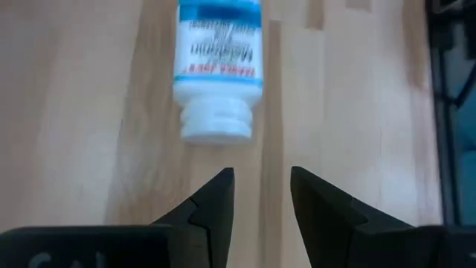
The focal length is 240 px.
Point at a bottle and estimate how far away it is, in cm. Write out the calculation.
Pixel: (219, 45)
Opposite edges: (174, 71), (262, 71)
Span in pixels = 262 - 174 = 88 px
True span ≈ 4.7 cm
Distance = focal length · true span / span in pixels = 240 · 4.7 / 88 = 12.8 cm
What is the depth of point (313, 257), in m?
0.082
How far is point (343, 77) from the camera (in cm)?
18.4
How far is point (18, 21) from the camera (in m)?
0.146
